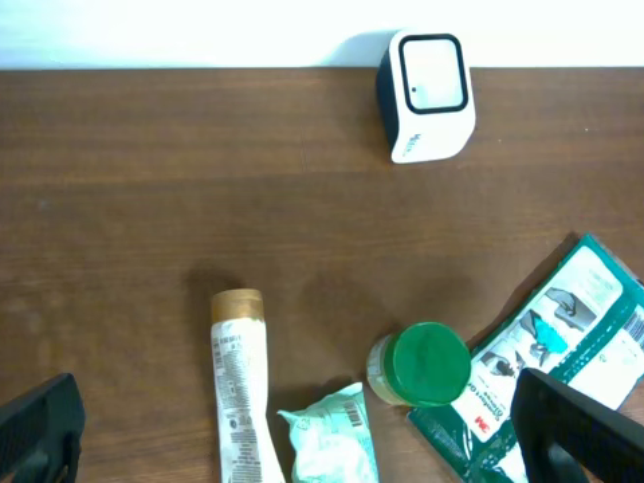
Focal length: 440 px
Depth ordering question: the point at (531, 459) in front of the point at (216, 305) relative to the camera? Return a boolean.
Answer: true
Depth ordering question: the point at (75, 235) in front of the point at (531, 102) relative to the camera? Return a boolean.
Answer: true
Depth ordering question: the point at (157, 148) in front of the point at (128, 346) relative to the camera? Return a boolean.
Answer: false
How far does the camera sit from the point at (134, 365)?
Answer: Approximately 39.0 cm.
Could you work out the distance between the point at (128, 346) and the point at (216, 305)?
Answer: Roughly 9.7 cm.
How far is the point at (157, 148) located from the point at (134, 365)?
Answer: Roughly 23.1 cm.
